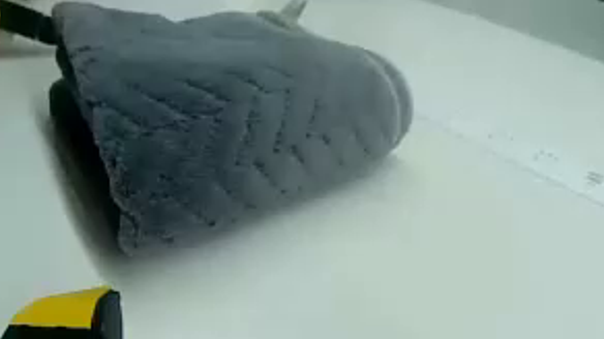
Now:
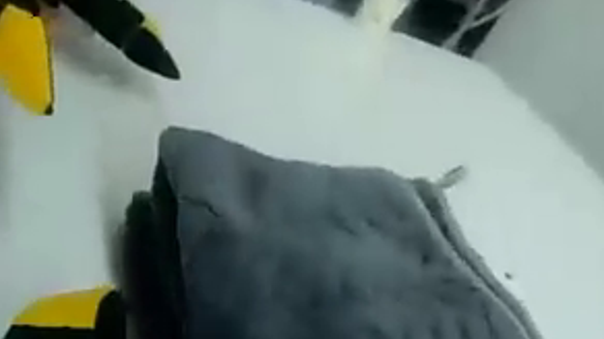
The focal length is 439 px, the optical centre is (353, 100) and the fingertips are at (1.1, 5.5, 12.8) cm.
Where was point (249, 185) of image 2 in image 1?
[114, 26]
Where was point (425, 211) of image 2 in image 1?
[268, 24]
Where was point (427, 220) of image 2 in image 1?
[270, 26]
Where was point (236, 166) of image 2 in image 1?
[103, 20]
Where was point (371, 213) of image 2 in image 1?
[218, 30]
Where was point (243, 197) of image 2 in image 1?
[111, 34]
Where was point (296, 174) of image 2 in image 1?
[154, 21]
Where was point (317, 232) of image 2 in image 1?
[171, 37]
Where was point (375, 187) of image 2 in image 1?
[221, 18]
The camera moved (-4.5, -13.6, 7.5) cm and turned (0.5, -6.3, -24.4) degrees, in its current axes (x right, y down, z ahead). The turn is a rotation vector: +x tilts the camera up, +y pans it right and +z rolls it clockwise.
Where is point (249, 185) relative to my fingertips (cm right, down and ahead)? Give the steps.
Match in image 1: (114, 26)
Lens distortion: too large to triangulate
Estimated depth ≈ 18.8 cm
Right of the camera ≈ -4.6 cm
Down from the camera ≈ 3.8 cm
Offset = (right, down, depth) − fingertips = (-4.6, 3.8, 18.8) − (1.1, 5.5, 12.8) = (-5.7, -1.7, 6.0) cm
Would closing now pinch that exact spot? no
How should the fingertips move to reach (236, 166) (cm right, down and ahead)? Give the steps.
Match in image 1: (103, 20)
Lens distortion: too large to triangulate
Estimated depth ≈ 18.9 cm
Right of the camera ≈ -5.2 cm
Down from the camera ≈ 3.0 cm
Offset = (right, down, depth) − fingertips = (-5.2, 3.0, 18.9) − (1.1, 5.5, 12.8) = (-6.3, -2.5, 6.1) cm
Would closing now pinch that exact spot? no
